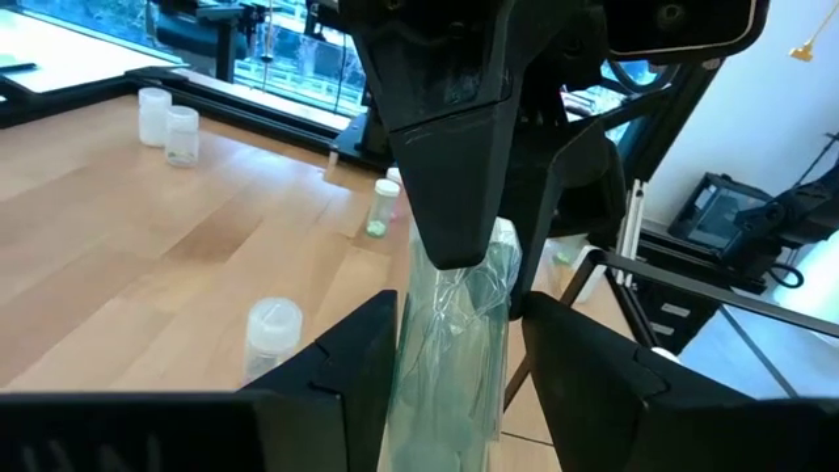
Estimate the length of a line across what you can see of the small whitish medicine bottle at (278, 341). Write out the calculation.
Physical size ≈ 2.9 cm
Edges: (247, 339), (297, 343)
Size in pixels = sqrt((297 - 247)^2 + (343 - 339)^2) = 50 px
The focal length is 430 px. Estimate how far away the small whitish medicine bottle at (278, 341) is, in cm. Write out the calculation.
Depth = focal length * physical size / size in pixels = 430 * 2.9 / 50 = 24.9 cm
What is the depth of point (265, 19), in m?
2.336
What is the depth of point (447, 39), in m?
0.112
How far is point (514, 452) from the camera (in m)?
0.251
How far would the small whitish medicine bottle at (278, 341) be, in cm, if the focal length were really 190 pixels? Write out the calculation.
Depth = focal length * physical size / size in pixels = 190 * 2.9 / 50 = 11.0 cm
